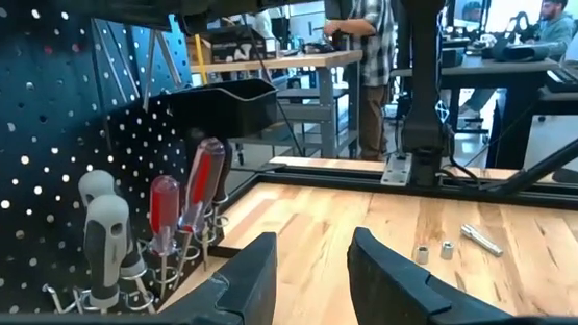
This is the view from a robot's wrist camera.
The approach-axis offset between the TCP and the screwdriver at (105, 241) is 4 inches.
Centering the tool tip on the small silver socket at (447, 246) calls for a sideways translation of 9 inches right.
From the hand's current position, the screwdriver at (105, 241) is to the left.
The gripper's remaining advance to be level with the small silver socket at (447, 246) is 13 inches.
